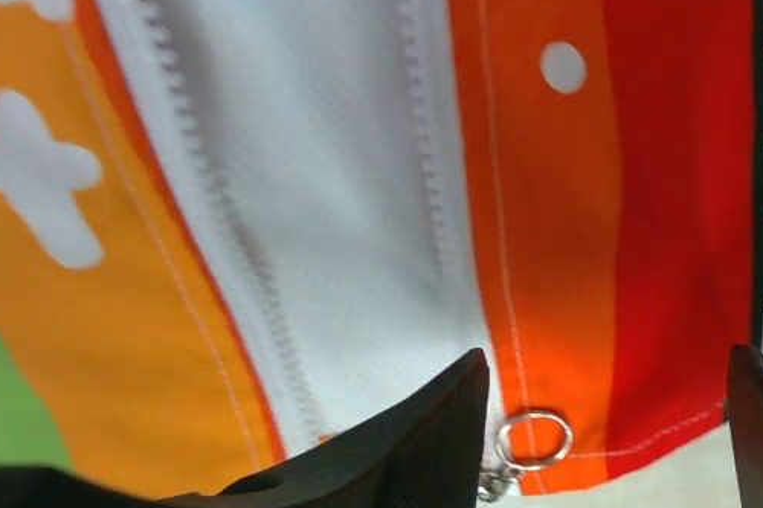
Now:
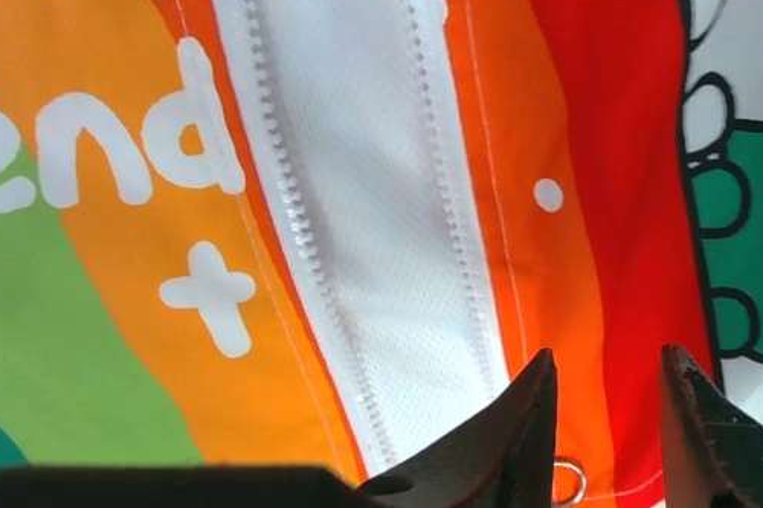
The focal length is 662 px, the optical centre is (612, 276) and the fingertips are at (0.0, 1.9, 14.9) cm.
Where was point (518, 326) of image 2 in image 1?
[501, 249]
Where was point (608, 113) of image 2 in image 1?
out of view
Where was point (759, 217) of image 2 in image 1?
out of view
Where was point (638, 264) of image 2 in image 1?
[676, 174]
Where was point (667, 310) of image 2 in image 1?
[706, 238]
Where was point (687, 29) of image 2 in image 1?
out of view
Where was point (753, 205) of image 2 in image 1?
out of view
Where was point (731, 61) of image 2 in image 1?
out of view
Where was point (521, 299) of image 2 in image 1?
[506, 216]
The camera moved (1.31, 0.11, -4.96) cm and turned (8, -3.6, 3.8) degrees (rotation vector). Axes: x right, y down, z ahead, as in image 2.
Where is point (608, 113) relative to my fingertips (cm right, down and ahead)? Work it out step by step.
Same point in image 1: out of view, so can't triangulate
Depth by eye ≈ 16.0 cm
Right of the camera = (x − centre x) × depth ÷ focal length = (608 − 612) × 16.0 ÷ 662 = -0.1 cm
Down from the camera = (y − centre y) × depth ÷ focal length = (113 − 276) × 16.0 ÷ 662 = -3.9 cm
From the fingertips = (right, down, depth) − fingertips = (-0.1, -3.9, 16.0) − (0.0, 1.9, 14.9) = (-0.1, -5.8, 1.1) cm
Between the fingers? no
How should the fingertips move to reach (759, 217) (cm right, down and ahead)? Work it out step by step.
Same point in image 1: out of view, so can't triangulate
Depth by eye ≈ 18.3 cm
Right of the camera = (x − centre x) × depth ÷ focal length = (759 − 612) × 18.3 ÷ 662 = 4.1 cm
Down from the camera = (y − centre y) × depth ÷ focal length = (217 − 276) × 18.3 ÷ 662 = -1.6 cm
From the fingertips = (right, down, depth) − fingertips = (4.1, -1.6, 18.3) − (0.0, 1.9, 14.9) = (4.1, -3.5, 3.4) cm
Between the fingers? no
